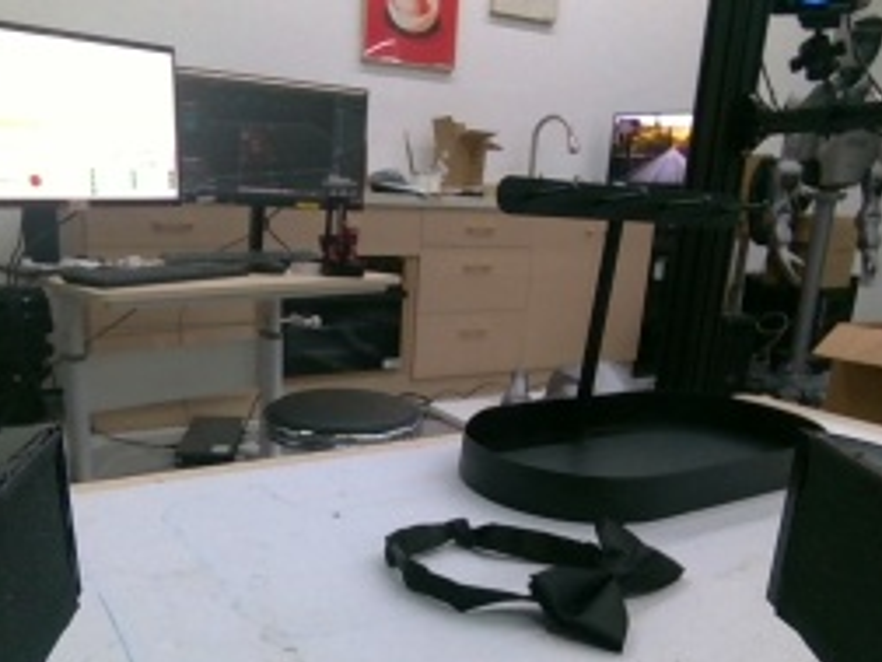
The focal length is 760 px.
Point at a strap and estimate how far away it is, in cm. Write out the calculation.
Location: (610, 569)
Opposite edges: (400, 530), (640, 593)
Size in pixels = sqrt((640 - 400)^2 + (593 - 530)^2) = 248 px
Physical size ≈ 12.1 cm
Distance from the camera = focal length * physical size / size in pixels = 760 * 12.1 / 248 = 37.1 cm
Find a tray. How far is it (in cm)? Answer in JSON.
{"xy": [631, 457], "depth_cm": 57.4}
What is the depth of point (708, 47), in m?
1.417
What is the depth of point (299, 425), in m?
1.401
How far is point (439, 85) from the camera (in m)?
3.507
